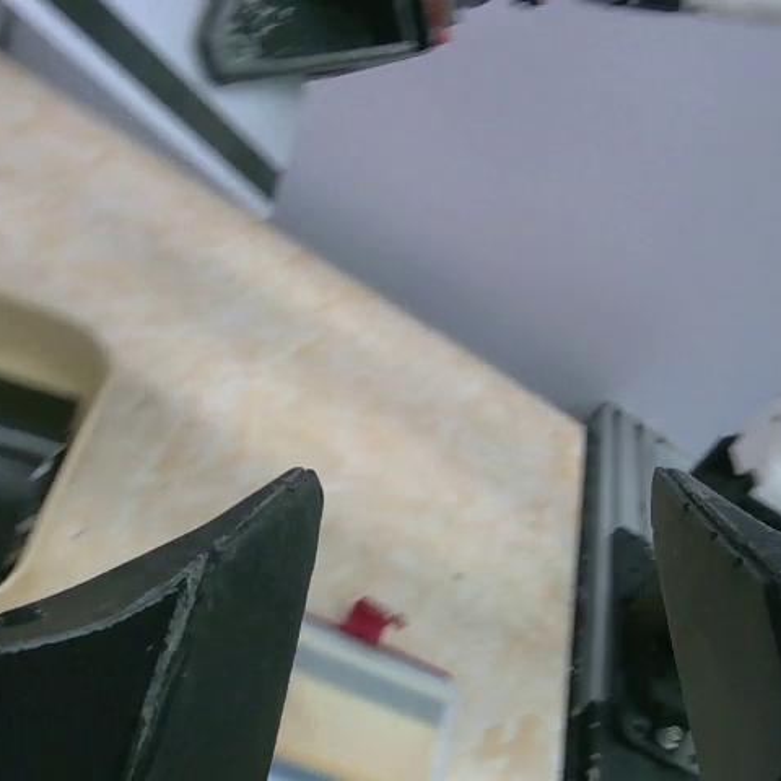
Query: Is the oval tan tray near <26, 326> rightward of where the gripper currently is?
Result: No
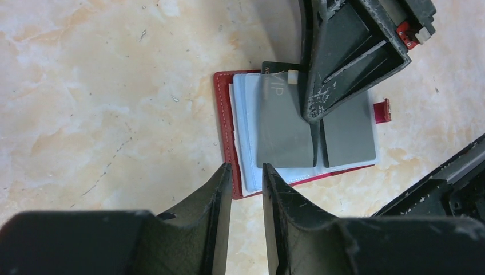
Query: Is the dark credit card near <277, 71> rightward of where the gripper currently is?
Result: Yes
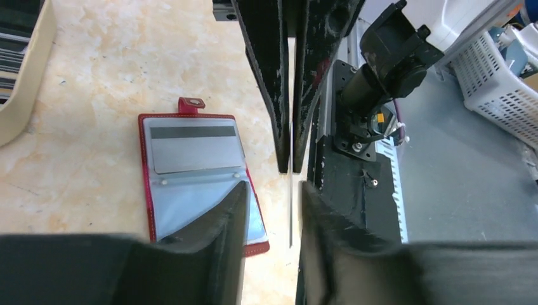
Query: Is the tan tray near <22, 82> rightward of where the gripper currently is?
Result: No
